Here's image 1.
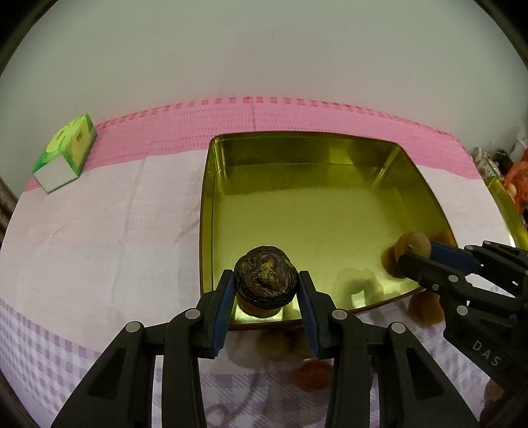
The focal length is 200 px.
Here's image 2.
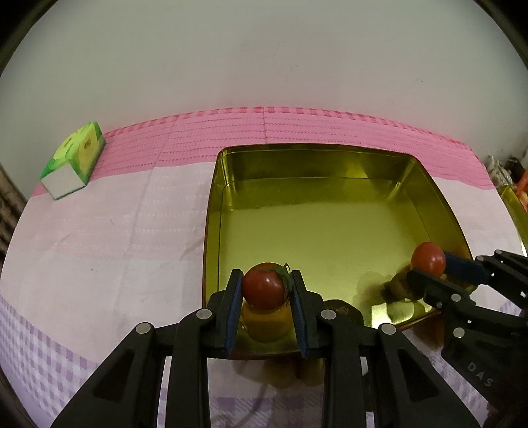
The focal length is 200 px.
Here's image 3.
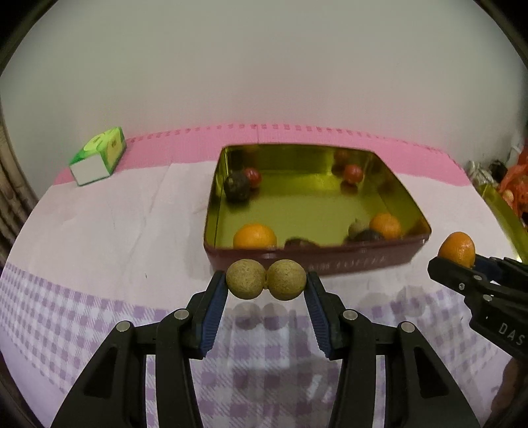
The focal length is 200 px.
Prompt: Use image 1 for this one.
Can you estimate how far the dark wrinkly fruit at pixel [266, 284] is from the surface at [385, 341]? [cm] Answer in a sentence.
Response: The actual distance between the surface at [385, 341] and the dark wrinkly fruit at pixel [266, 284] is close to 6.6 centimetres.

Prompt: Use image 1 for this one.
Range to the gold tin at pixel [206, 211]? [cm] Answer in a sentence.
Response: Looking through the camera, the gold tin at pixel [206, 211] is about 14.8 centimetres away.

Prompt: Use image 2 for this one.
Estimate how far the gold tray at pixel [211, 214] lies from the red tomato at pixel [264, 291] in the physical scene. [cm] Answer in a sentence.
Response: The distance separating the red tomato at pixel [264, 291] and the gold tray at pixel [211, 214] is roughly 7.3 centimetres.

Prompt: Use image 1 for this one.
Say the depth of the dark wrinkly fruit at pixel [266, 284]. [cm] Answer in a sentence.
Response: The camera sees the dark wrinkly fruit at pixel [266, 284] at a depth of 10.3 centimetres.

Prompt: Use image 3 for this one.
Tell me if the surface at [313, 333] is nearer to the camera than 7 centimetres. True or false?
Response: False.

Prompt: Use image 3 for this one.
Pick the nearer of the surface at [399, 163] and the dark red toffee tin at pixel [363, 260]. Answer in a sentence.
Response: Weighing the surface at [399, 163] against the dark red toffee tin at pixel [363, 260] for camera distance, the nearer is the dark red toffee tin at pixel [363, 260].

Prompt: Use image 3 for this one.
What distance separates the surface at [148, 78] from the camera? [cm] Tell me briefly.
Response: The depth of the surface at [148, 78] is 31.7 centimetres.

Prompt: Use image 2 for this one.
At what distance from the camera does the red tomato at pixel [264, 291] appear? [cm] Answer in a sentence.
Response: The z-distance from the camera to the red tomato at pixel [264, 291] is 10.2 centimetres.

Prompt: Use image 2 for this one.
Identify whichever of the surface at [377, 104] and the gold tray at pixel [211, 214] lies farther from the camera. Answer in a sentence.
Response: Looking at the surface at [377, 104] and the gold tray at pixel [211, 214], the one further back is the surface at [377, 104].

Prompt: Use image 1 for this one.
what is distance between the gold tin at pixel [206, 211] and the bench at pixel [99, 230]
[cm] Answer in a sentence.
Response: In the real scene, the gold tin at pixel [206, 211] and the bench at pixel [99, 230] are separated by 15.1 centimetres, point to point.

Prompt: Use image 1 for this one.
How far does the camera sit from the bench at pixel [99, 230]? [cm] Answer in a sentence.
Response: The range from the camera to the bench at pixel [99, 230] is 17.8 centimetres.

